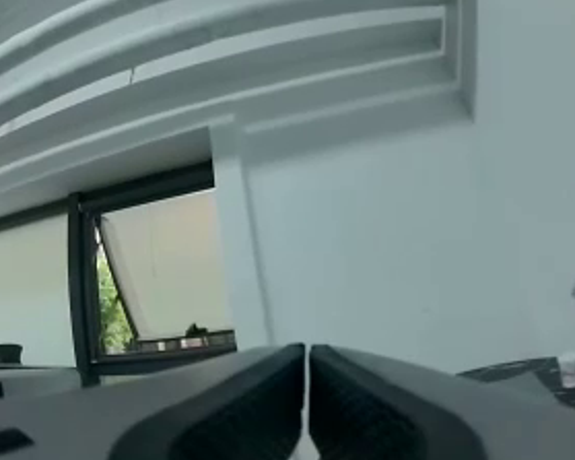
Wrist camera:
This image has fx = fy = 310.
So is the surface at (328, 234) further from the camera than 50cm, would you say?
Yep
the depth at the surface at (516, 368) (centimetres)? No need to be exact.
Around 80cm
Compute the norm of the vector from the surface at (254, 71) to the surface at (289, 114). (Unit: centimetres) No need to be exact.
Around 25cm
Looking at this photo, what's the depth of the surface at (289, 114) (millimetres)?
Around 1169mm
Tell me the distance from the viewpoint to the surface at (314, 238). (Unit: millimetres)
Around 1081mm
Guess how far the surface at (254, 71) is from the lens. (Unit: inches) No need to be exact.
Around 47in
